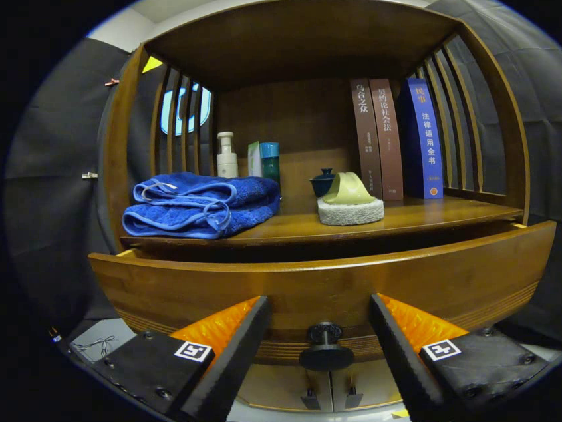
* **distance camera to pixel [187, 278]:** 15.4cm.
* **pixel [345, 184] depth from viewpoint:** 22.9cm.
* **direct distance pixel [237, 337]–pixel [187, 278]:** 8.3cm.
* **measured distance pixel [248, 98] to pixel [394, 349]:** 62.8cm.
* **distance between pixel [345, 184] and pixel [503, 210]:** 21.3cm.
* **depth of pixel [237, 337]:** 8.9cm.
* **pixel [503, 210] depth estimate:** 16.1cm.
